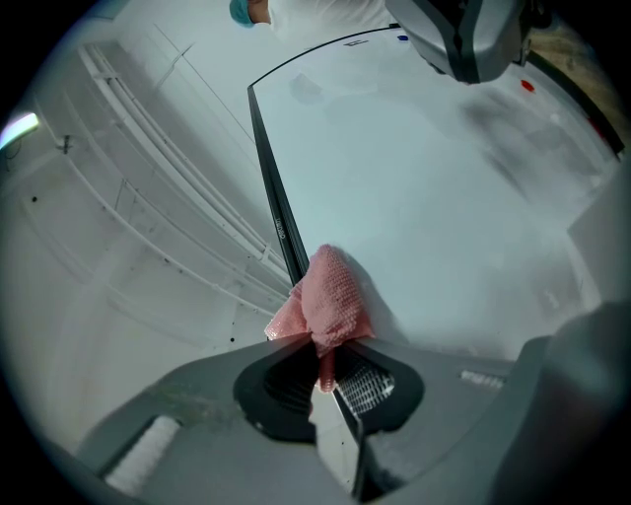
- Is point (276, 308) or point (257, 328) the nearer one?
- point (257, 328)
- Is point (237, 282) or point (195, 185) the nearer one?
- point (195, 185)
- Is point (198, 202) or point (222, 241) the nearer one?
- point (198, 202)
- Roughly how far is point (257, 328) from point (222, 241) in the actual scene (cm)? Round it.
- 145 centimetres
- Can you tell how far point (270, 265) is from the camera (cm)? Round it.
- 176 centimetres
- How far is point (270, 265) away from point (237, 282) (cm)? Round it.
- 79 centimetres
